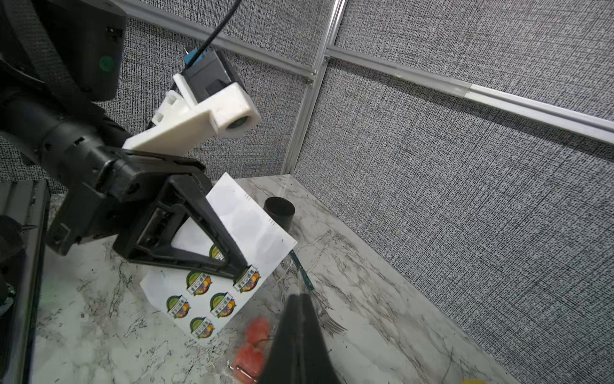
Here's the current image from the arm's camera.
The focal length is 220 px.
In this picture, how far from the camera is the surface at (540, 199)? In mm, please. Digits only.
448
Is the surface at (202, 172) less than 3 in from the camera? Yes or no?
No.
